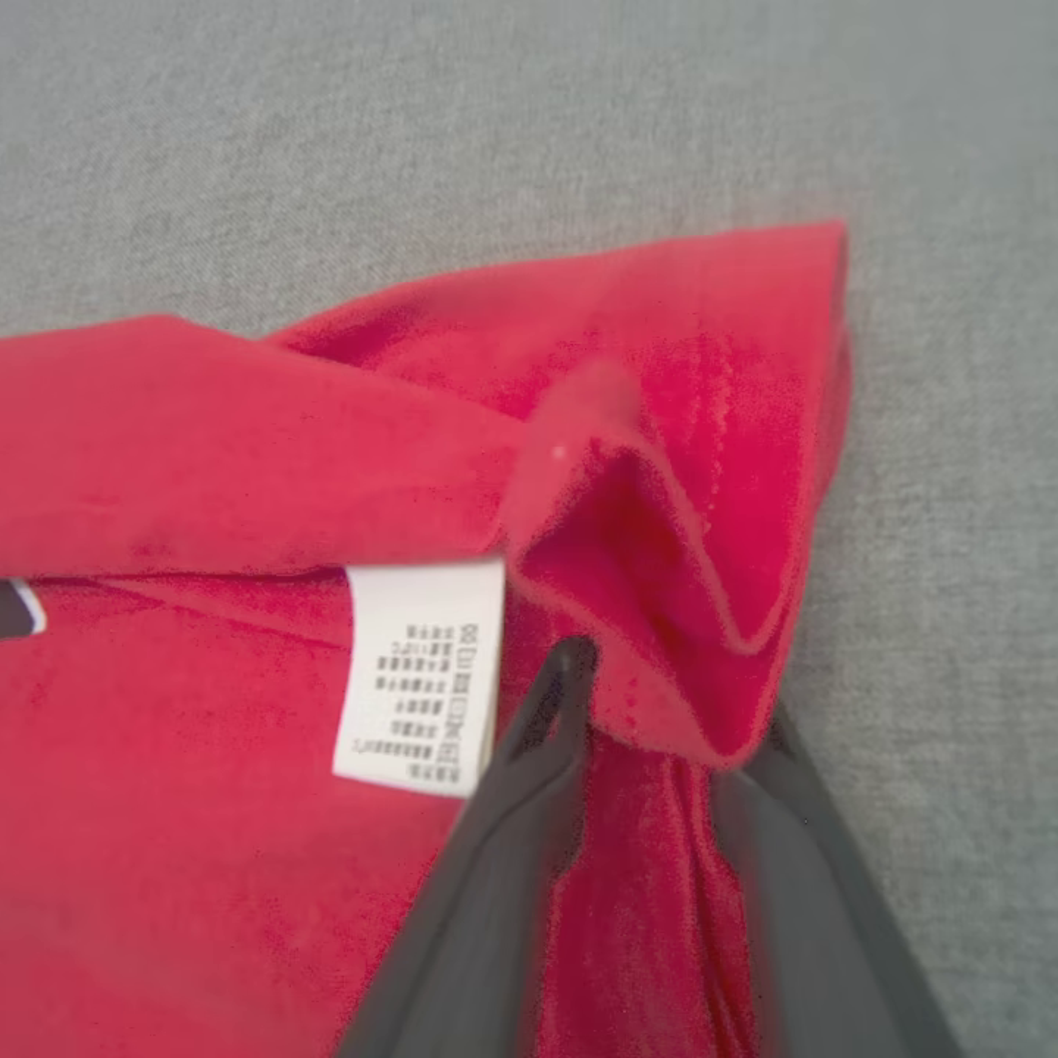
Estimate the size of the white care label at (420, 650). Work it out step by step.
Real size ~ 3.0 cm
Edges: (411, 789), (427, 567)
Apparent size = sqrt((427 - 411)**2 + (789 - 567)**2) = 223 px
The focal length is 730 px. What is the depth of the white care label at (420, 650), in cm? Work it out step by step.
Depth = focal length * real size / apparent size = 730 * 3.0 / 223 = 9.8 cm
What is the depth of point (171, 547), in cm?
10.9
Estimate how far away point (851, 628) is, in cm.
9.3
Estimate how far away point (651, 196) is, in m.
0.12
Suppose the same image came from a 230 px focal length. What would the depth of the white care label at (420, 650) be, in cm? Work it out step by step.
Depth = focal length * real size / apparent size = 230 * 3.0 / 223 = 3.1 cm
